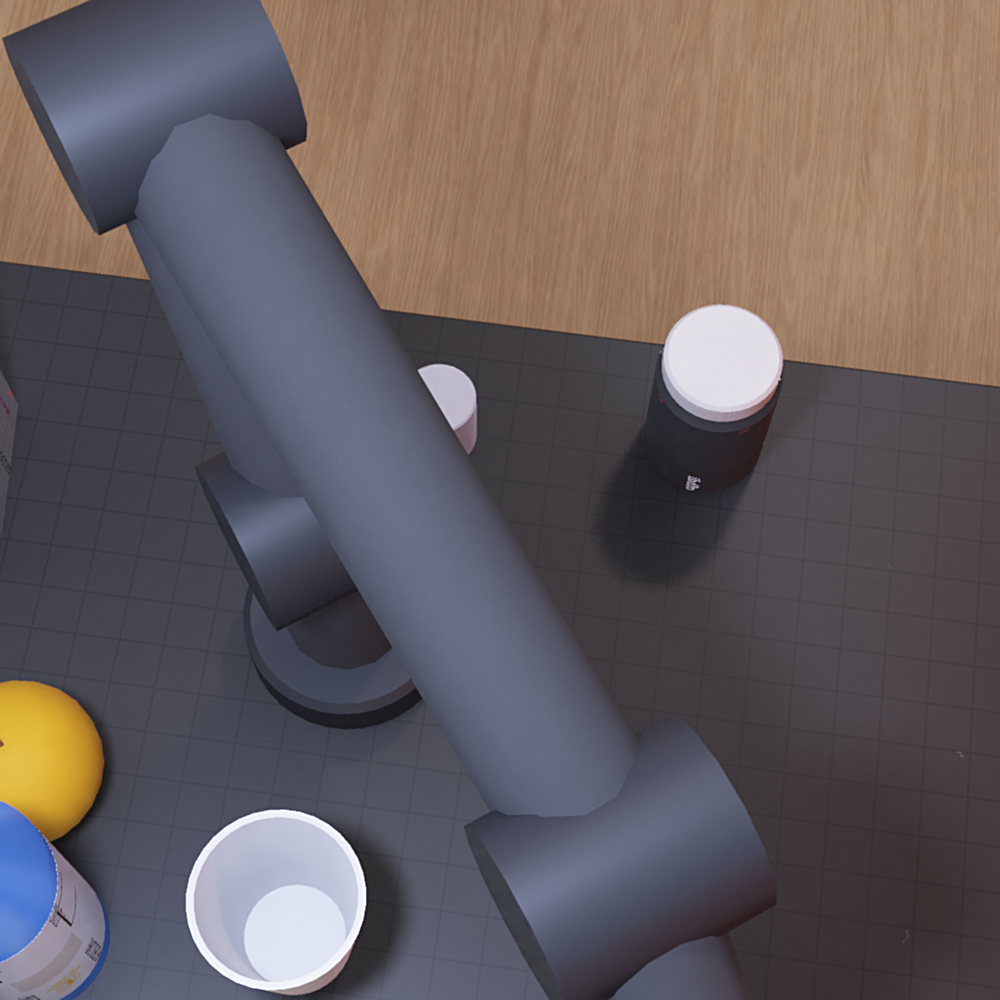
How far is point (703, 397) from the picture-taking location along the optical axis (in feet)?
3.104

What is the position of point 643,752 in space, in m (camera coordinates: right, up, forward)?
(0.049, -0.087, 0.699)

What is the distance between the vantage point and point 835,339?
6.057 ft

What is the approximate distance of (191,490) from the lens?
103.6 centimetres

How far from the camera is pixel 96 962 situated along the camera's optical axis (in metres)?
0.932

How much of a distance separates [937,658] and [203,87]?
496 millimetres

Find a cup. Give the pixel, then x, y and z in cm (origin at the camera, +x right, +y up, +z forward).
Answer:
[277,902], at (-10.5, -19.0, 95.5)

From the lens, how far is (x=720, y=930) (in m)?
0.699

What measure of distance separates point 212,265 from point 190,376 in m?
0.366

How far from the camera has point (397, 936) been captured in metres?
0.953

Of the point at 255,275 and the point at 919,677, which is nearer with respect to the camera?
the point at 255,275

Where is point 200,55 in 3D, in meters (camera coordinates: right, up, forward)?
(-0.103, 0.152, 0.695)

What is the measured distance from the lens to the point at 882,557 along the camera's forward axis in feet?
3.364

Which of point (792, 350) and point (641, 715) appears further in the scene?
point (792, 350)

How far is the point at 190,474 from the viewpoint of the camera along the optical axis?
3.410ft

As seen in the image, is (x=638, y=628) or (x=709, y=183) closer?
(x=638, y=628)

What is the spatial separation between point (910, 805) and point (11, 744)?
42.5 cm

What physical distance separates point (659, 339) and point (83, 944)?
105.9 cm
